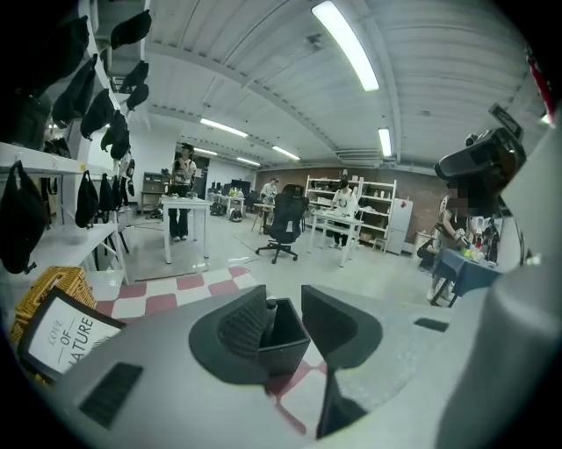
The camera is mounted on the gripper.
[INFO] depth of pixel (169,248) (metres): 1.257
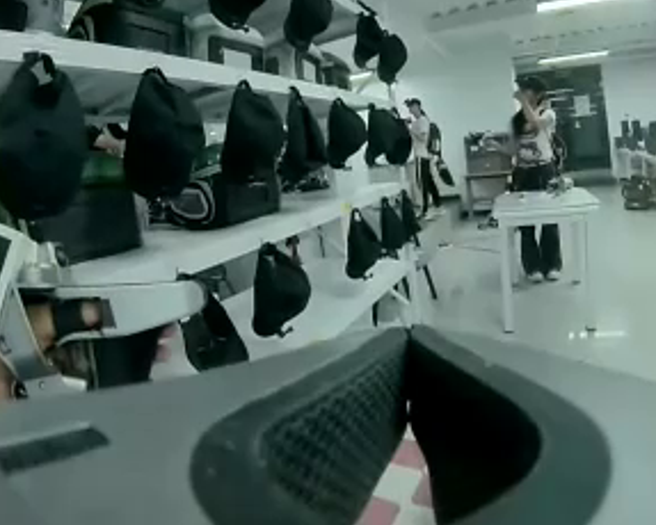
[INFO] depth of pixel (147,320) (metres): 0.240
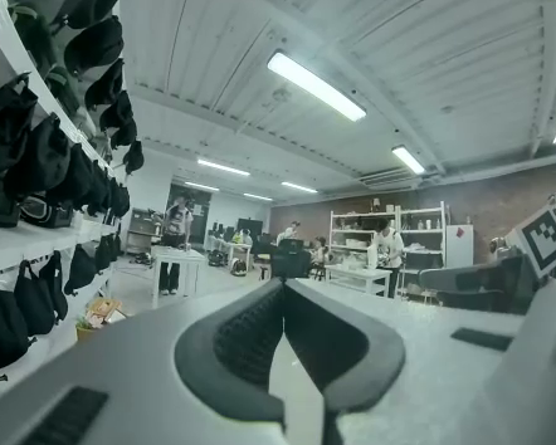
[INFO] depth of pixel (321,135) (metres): 2.888
